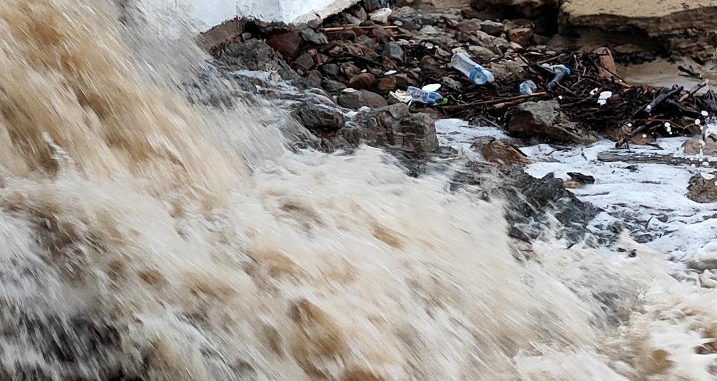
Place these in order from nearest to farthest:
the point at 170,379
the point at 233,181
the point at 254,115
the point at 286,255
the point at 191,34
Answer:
the point at 170,379, the point at 286,255, the point at 233,181, the point at 254,115, the point at 191,34

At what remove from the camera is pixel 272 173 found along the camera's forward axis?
16.3ft

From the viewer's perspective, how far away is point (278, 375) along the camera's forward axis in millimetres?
3281

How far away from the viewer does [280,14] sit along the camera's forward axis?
801 cm

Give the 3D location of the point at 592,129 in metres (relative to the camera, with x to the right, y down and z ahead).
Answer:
(1.57, -0.42, 6.79)

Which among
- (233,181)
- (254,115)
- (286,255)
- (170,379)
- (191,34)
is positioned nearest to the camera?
(170,379)

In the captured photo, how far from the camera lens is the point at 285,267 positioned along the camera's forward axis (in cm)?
374

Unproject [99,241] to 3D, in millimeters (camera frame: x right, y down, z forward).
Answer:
(-941, 189, 3448)

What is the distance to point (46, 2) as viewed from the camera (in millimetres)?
4560

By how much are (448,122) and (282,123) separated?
5.07 feet

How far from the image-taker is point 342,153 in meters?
5.57

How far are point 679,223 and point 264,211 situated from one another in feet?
7.69

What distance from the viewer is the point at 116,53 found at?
4.62 meters

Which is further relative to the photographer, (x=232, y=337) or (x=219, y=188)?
(x=219, y=188)

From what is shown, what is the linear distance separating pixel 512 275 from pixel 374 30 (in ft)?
15.4

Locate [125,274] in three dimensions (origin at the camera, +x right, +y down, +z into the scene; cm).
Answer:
(-82, 30, 336)

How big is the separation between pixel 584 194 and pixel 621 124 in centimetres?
124

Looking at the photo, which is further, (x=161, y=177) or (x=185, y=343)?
(x=161, y=177)

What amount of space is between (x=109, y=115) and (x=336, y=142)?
1739mm

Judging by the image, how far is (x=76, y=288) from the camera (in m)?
3.27

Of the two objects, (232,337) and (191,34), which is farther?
(191,34)

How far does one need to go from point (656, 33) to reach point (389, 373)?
18.8 feet

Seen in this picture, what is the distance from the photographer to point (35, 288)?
3.23 metres
